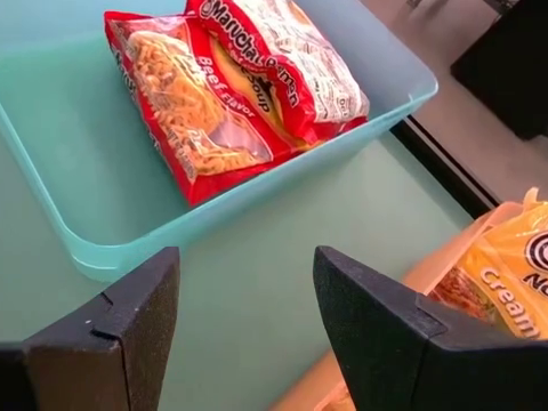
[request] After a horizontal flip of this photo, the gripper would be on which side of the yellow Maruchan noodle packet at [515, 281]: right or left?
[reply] right
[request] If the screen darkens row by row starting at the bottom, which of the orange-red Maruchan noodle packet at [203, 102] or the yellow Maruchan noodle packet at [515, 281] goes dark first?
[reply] the yellow Maruchan noodle packet
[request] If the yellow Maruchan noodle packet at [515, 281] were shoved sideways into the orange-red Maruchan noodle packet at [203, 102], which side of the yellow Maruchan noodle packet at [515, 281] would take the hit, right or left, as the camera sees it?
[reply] left
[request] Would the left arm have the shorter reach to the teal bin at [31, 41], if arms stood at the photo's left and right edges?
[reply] yes
